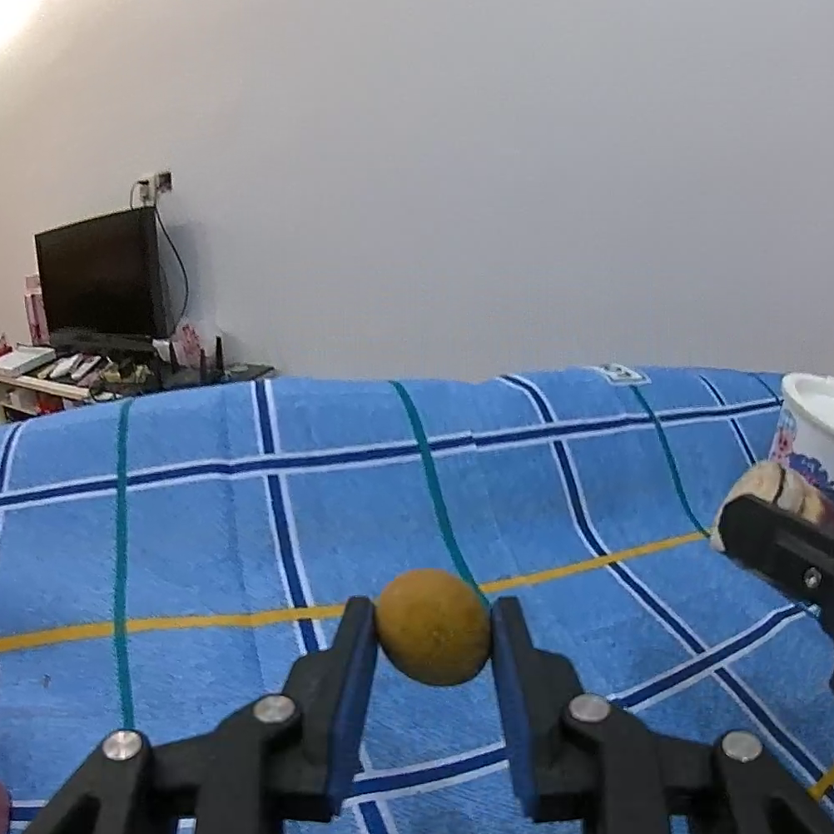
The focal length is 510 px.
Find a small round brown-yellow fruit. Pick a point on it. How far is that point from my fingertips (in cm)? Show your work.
Where the fingertips would meet: at (432, 617), depth ~ 13.1 cm
Small round brown-yellow fruit: at (433, 626), depth ~ 10.7 cm
Ahead = object depth - fingertip depth = 10.7 - 13.1 = -2.4 cm
Right of the fingertips ~ 0.0 cm
Down from the fingertips ~ -0.4 cm
Total distance = sqrt(ahead**2 + right**2 + down**2) = sqrt((-2.4)**2 + 0.0**2 + (-0.4)**2) = 2.4 cm
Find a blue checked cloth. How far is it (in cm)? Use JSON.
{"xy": [196, 547], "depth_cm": 20.7}
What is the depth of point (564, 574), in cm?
23.8
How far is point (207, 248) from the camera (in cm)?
132.6
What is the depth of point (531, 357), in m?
1.186
